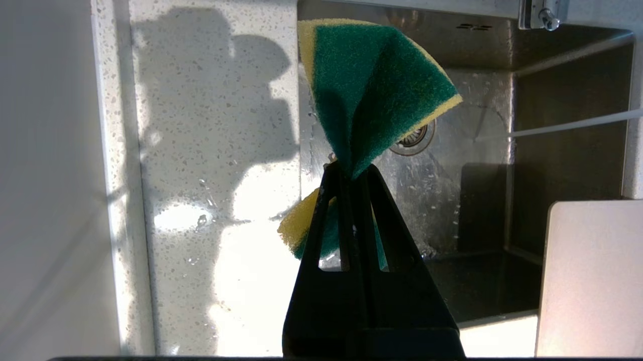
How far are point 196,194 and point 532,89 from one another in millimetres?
598

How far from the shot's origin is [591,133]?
0.507m

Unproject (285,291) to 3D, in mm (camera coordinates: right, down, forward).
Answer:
(-39, 113, 350)

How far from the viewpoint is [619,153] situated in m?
0.477

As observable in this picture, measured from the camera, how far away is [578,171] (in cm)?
53.0

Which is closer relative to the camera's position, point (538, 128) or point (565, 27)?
point (565, 27)

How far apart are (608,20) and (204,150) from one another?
54.0cm

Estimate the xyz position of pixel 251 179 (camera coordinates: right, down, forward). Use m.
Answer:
(-0.070, -0.006, 0.330)

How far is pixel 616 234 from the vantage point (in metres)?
0.454

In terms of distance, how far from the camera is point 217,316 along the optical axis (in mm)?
335

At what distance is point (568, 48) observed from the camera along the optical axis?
503 millimetres

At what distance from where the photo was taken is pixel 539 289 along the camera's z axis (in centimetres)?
50.2

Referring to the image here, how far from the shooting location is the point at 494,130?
2.072ft

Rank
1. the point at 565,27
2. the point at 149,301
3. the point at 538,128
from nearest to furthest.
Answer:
1. the point at 149,301
2. the point at 565,27
3. the point at 538,128

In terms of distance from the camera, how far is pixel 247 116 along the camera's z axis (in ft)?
1.061

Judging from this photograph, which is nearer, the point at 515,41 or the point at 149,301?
the point at 149,301

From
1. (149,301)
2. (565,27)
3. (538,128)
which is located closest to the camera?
(149,301)

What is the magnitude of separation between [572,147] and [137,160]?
63.1cm

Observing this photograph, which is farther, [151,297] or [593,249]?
[593,249]

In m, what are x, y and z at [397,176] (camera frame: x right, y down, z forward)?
(0.137, -0.016, 0.594)

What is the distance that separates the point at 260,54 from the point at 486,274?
0.512m

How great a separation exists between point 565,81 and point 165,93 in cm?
60.0

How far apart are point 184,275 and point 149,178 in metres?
0.100
